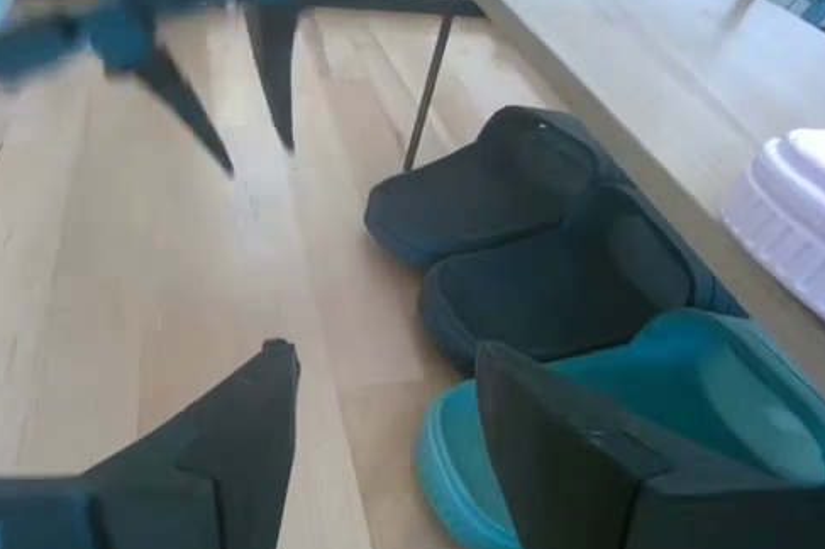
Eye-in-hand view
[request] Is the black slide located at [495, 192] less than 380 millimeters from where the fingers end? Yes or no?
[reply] Yes
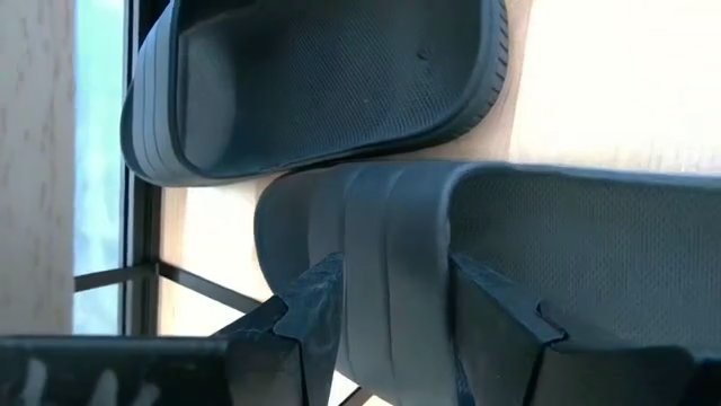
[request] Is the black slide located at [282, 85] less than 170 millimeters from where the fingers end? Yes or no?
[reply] Yes
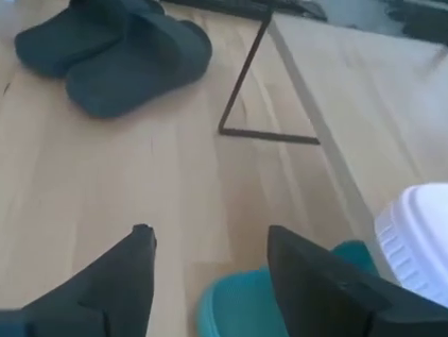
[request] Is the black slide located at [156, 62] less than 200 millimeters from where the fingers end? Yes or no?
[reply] No
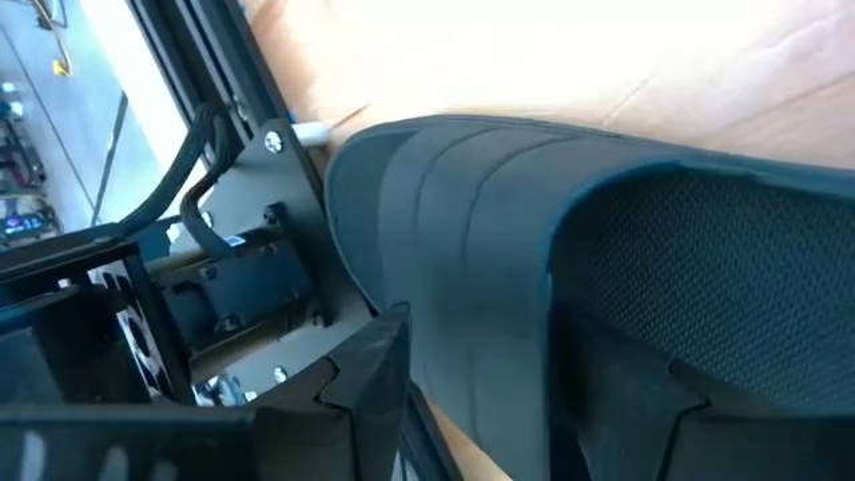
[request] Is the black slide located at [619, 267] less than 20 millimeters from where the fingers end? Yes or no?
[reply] No
